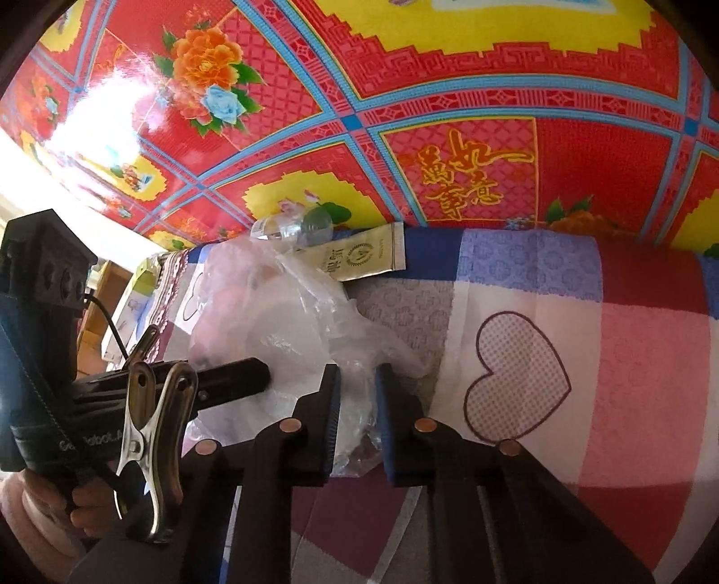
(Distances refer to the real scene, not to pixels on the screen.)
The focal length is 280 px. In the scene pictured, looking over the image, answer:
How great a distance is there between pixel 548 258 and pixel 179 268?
1.315 feet

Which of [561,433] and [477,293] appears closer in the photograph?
[561,433]

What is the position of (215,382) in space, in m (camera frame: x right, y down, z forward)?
(-0.070, 0.039, 0.117)

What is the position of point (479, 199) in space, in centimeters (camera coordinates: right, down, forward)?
(6.1, -5.2, 12.5)

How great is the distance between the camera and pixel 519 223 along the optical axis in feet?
0.417

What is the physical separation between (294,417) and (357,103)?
122 mm

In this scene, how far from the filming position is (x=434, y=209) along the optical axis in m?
0.144

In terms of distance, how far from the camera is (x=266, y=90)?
0.091 metres

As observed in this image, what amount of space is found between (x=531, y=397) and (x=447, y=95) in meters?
0.124

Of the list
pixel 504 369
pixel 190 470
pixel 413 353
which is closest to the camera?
pixel 190 470

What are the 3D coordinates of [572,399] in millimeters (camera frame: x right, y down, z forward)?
(88, 41, 85)

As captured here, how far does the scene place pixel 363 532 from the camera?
101mm

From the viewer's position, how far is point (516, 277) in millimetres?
118

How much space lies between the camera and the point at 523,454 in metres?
0.060

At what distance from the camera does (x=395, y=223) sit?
166 millimetres

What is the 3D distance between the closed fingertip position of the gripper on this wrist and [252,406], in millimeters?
64

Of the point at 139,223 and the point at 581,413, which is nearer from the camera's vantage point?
the point at 581,413

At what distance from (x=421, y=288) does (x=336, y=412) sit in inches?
3.06

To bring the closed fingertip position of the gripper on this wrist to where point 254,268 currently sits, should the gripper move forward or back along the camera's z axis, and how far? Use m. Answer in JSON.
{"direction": "forward", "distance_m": 0.025}

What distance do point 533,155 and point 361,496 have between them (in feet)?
0.565

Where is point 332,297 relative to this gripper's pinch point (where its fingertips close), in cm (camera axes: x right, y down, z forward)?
(-1.5, -3.8, 0.4)

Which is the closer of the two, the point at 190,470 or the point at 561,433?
the point at 190,470

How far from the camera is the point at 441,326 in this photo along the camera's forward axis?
128 mm

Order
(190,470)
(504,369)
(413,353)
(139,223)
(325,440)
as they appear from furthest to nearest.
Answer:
1. (139,223)
2. (413,353)
3. (504,369)
4. (325,440)
5. (190,470)

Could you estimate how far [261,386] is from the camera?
0.132m

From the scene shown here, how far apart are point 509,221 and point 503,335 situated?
63 millimetres

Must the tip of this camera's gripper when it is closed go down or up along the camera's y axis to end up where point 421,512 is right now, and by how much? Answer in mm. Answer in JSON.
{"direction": "down", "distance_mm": 57}
